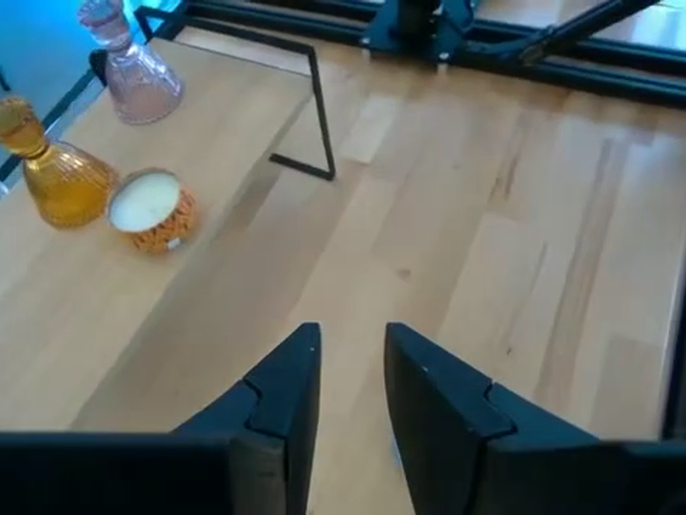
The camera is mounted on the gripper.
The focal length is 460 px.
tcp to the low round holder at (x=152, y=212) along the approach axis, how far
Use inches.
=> The approach depth from the fingertips to the low round holder at (x=152, y=212) is about 8.9 in.
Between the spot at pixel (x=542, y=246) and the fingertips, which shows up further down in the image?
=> In the image, the fingertips appear further down.
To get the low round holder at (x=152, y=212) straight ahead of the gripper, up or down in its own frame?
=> For pointing at the low round holder at (x=152, y=212), the required vertical shift in the gripper's frame is down.
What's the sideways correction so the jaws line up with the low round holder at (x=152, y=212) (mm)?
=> Compared with the fingertips, the low round holder at (x=152, y=212) sits off to the side by 122 mm to the left.
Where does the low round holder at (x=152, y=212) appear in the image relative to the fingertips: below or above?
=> The low round holder at (x=152, y=212) appears above the fingertips in the image.
